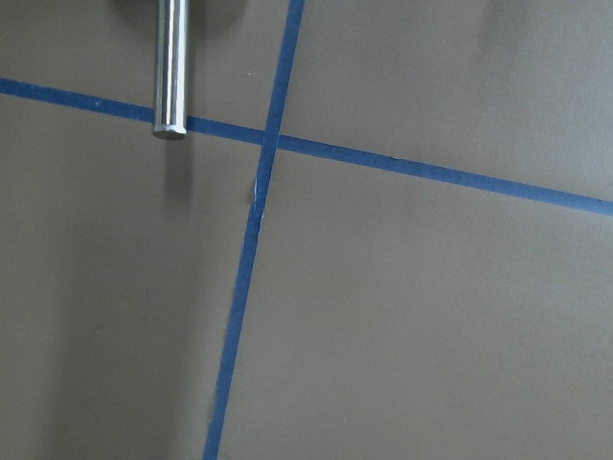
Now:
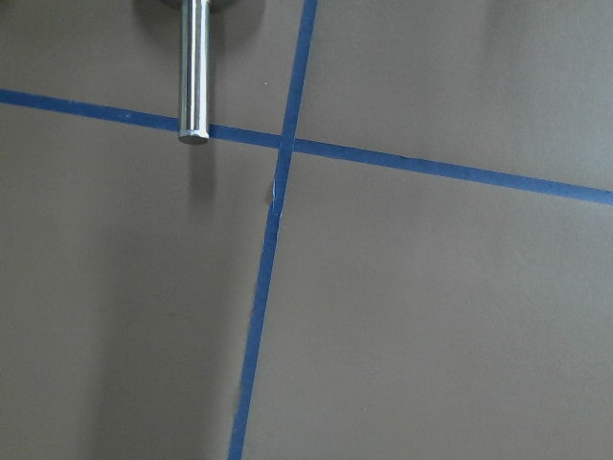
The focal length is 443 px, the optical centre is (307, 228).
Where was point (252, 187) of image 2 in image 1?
[232, 185]
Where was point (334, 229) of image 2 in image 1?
[319, 232]
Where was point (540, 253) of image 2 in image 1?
[529, 262]
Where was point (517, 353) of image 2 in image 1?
[502, 363]
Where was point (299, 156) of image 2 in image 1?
[283, 154]
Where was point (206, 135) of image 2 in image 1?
[183, 131]
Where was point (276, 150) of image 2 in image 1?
[259, 147]
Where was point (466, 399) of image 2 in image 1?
[449, 409]
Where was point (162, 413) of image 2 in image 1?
[131, 423]
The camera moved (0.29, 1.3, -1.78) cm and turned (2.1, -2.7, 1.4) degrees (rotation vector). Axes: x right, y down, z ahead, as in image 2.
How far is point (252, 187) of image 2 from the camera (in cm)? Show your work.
Same point in image 1: (232, 185)
Lens distortion: small
With the camera's turn undone = (232, 185) rotated by (-2.1, 2.7, -1.4) degrees = (253, 203)
Shift in y = 203 - 187 = 16 px
Pixels from centre = 203 - 228 = -25 px
Depth = (focal length × move down - pixels from centre × move ahead) / shift = (443 × 1.3 - (-25) × (-1.78)) / 16 = (575.9 - 44.5) / 16 = 531.4 / 16 = 33.2 cm
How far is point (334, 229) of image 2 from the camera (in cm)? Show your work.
Same point in image 1: (319, 232)
Lens distortion: small
With the camera's turn undone = (319, 232) rotated by (-2.1, 2.7, -1.4) degrees = (340, 248)
Shift in y = 248 - 229 = 19 px
Pixels from centre = 248 - 228 = 20 px
Depth = (focal length × move down - pixels from centre × move ahead) / shift = (443 × 1.3 - 20 × (-1.78)) / 19 = (575.9 - (-35.6)) / 19 = 611.5 / 19 = 32.2 cm
